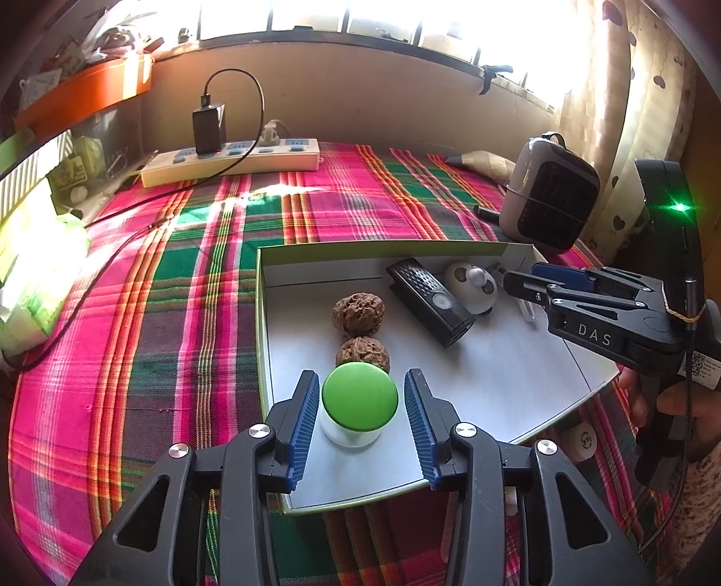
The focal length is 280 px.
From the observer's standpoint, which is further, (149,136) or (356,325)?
(149,136)

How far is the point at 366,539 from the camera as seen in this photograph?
3.86 inches

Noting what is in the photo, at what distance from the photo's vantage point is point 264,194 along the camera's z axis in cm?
27.1

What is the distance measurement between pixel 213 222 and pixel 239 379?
6.62 inches

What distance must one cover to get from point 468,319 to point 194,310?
18.1 centimetres

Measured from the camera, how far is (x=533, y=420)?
148 mm

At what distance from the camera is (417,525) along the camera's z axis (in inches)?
4.12

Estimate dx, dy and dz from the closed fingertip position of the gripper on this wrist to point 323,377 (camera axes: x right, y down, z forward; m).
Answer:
(-0.020, 0.004, 0.020)

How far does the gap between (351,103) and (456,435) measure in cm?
55.2

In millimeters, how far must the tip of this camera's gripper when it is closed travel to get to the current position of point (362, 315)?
37

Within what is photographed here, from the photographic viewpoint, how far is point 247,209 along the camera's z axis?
0.250m

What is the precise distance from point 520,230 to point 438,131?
0.353m

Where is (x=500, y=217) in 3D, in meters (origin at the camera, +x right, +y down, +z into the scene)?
(0.167, -0.107, 0.290)

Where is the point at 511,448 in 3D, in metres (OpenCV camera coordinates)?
(0.048, 0.045, 0.071)

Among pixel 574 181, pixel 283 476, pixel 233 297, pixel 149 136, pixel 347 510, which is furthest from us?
pixel 149 136

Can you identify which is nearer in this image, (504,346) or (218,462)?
(218,462)

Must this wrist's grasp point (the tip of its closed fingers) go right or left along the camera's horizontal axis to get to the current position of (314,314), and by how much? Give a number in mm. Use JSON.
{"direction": "left", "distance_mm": 29}

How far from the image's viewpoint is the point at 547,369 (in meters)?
0.177

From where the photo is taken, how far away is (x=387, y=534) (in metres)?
0.100

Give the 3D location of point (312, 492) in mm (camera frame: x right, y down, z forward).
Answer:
(-22, 87, 109)

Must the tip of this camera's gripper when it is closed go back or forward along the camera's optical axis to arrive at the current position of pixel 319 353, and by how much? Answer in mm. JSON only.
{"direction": "forward", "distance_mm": 29}

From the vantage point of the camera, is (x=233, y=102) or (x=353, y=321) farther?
(x=233, y=102)

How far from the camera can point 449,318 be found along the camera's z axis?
0.537 feet

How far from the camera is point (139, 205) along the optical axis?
0.794 ft

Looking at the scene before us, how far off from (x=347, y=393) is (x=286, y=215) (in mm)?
196

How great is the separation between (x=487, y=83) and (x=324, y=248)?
0.564m

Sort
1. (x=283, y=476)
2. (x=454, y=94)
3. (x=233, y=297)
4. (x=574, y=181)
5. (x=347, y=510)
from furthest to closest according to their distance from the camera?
1. (x=454, y=94)
2. (x=574, y=181)
3. (x=233, y=297)
4. (x=347, y=510)
5. (x=283, y=476)
